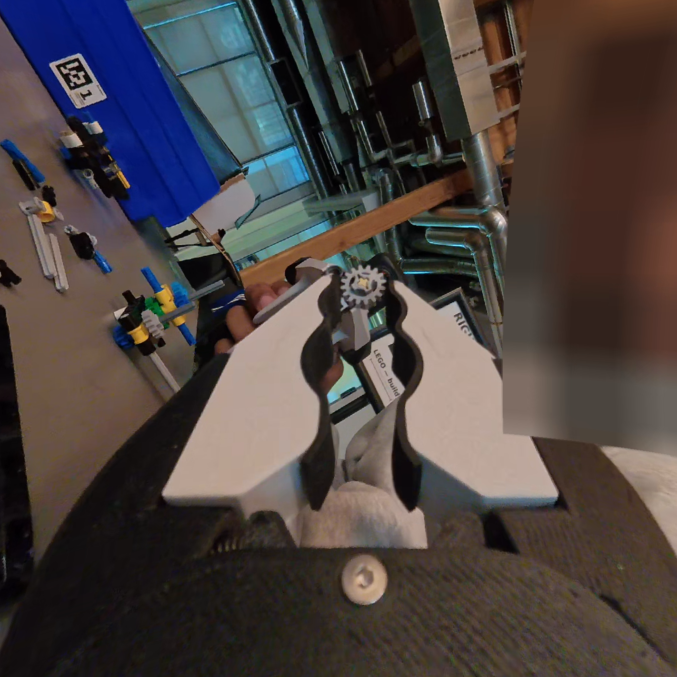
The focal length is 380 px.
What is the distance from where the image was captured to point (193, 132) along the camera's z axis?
1.358 ft

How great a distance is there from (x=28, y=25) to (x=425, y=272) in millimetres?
3793

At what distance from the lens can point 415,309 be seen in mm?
111

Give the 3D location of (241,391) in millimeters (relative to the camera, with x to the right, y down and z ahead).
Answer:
(-20, 11, 87)

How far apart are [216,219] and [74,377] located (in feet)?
1.283

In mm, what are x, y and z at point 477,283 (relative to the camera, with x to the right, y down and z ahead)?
(1420, -572, 3721)

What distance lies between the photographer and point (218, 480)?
70 mm

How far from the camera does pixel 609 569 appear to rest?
0.177ft

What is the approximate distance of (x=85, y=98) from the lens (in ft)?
1.270

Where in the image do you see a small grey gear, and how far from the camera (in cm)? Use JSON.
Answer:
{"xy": [362, 287], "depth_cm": 14.6}

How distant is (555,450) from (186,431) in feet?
0.232

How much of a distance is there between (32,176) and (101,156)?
13.8 centimetres

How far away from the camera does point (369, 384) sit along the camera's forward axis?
2.729ft

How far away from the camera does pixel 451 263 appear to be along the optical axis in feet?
12.015

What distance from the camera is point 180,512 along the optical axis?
0.216ft
